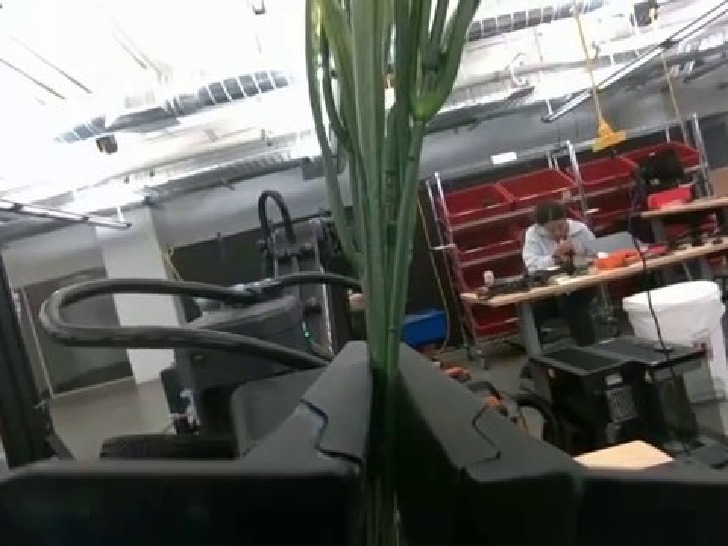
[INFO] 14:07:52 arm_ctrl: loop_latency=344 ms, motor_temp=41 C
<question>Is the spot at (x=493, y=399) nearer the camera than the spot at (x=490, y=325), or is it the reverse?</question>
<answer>spot at (x=493, y=399)</answer>
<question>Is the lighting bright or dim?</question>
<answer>Bright</answer>
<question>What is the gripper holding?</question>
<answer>A bunch of green stems</answer>
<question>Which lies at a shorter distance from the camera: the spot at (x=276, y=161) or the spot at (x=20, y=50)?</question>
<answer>spot at (x=20, y=50)</answer>
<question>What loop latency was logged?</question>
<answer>The logged loop latency was 344 ms.</answer>
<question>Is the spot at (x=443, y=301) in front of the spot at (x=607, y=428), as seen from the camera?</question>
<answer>No.</answer>
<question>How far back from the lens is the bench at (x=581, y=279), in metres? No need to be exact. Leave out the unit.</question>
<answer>2.9</answer>
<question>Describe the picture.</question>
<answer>A gripper's dark jaws hold green stems in a tilted view of a workshop, where a person sits at a workbench near shelves of red bins.</answer>
